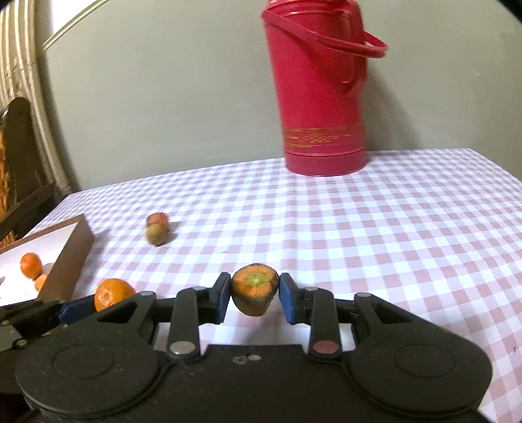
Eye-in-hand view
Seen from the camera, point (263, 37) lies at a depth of 39 cm.
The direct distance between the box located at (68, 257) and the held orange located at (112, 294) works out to 14 cm.
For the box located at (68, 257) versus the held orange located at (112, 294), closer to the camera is the held orange.
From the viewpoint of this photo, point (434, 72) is 34 cm away.
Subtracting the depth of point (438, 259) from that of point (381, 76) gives 21 cm.
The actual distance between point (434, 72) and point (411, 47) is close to 8 cm.
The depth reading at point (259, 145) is 51 cm.
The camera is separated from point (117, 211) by 40 cm.
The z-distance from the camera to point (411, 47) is 33 cm.
